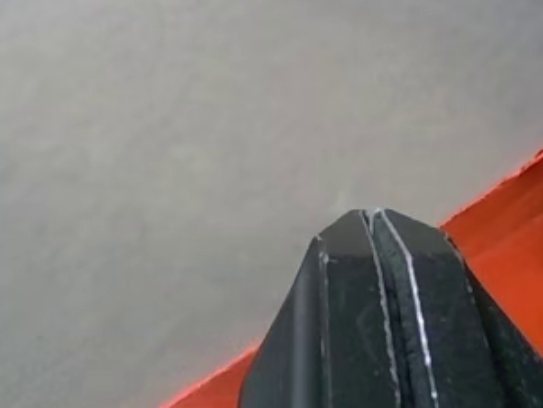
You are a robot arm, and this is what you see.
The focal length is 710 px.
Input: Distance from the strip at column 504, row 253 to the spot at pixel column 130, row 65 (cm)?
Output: Around 6.9 cm.
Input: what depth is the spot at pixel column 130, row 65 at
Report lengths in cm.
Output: Around 12.2 cm.
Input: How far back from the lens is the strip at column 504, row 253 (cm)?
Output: Around 11.0 cm.
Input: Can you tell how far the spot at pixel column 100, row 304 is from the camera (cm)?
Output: Around 10.2 cm.
